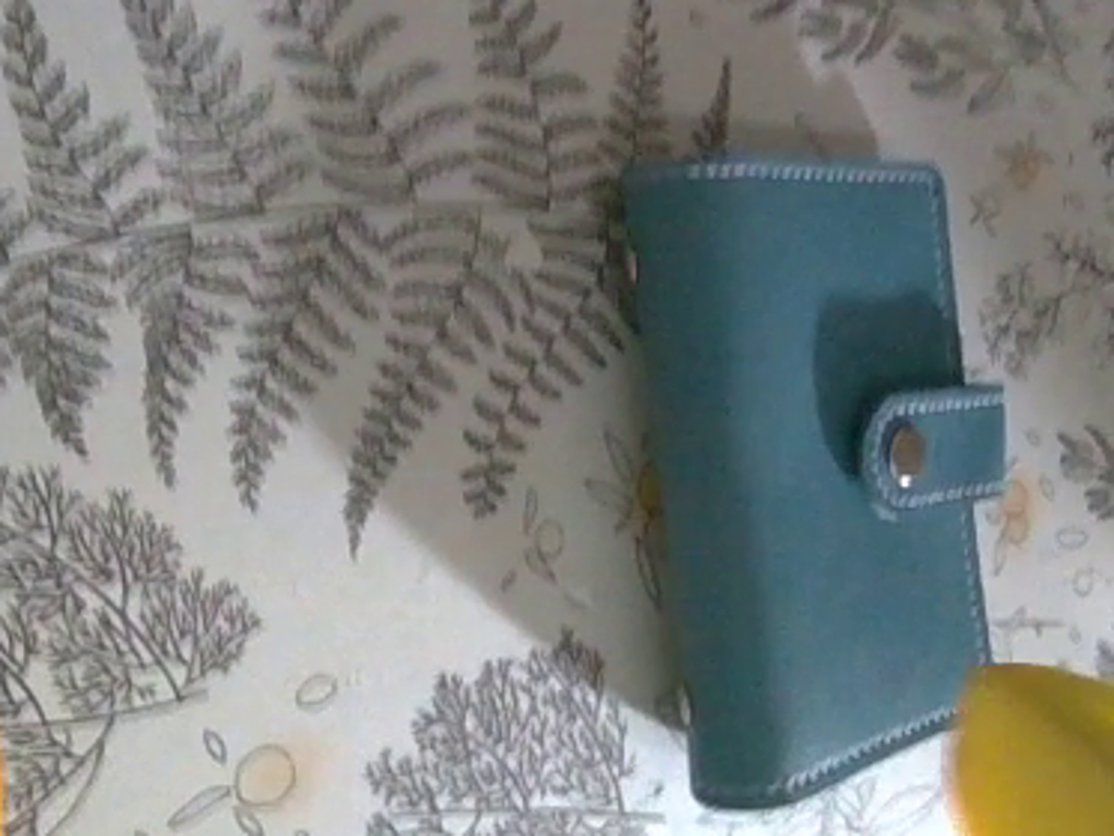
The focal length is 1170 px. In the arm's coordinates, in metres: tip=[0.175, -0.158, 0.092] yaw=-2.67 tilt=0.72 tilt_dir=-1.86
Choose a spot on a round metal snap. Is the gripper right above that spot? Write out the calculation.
Round metal snap: at (906, 443)
Going straight down, the gripper lands at: (176, 584)
Offset right in the picture ≈ 0.121 m
Offset up in the picture ≈ 0.015 m
Picture right, in the arm's axes = (cos(yaw), sin(yaw)) = (cos(-2.67), sin(-2.67)) = (-0.891, -0.454)
Picture up, in the arm's axes = (-sin(yaw), cos(yaw)) = (0.454, -0.891)
Move = offset right · picture right + offset up · picture up = 0.121 · (-0.891, -0.454) + 0.015 · (0.454, -0.891) = (-0.101, -0.068) m
Goal = tip + move = (0.175, -0.158) + (-0.101, -0.068) = (0.074, -0.226) m
Length of the move = √((-0.101)² + (-0.068)²) = 0.122 m
Lined up (within 0.02 m)? 0.122 ≥ 0.02, so no
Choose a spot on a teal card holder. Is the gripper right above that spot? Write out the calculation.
Teal card holder: at (828, 449)
Going straight down, the gripper lands at: (176, 584)
Offset right in the picture ≈ 0.105 m
Offset up in the picture ≈ 0.015 m
Picture right, in the arm's axes = (cos(yaw), sin(yaw)) = (cos(-2.67), sin(-2.67)) = (-0.891, -0.454)
Picture up, in the arm's axes = (-sin(yaw), cos(yaw)) = (0.454, -0.891)
Move = offset right · picture right + offset up · picture up = 0.105 · (-0.891, -0.454) + 0.015 · (0.454, -0.891) = (-0.087, -0.061) m
Goal = tip + move = (0.175, -0.158) + (-0.087, -0.061) = (0.088, -0.219) m
Length of the move = √((-0.087)² + (-0.061)²) = 0.106 m
Lined up (within 0.02 m)? 0.106 ≥ 0.02, so no
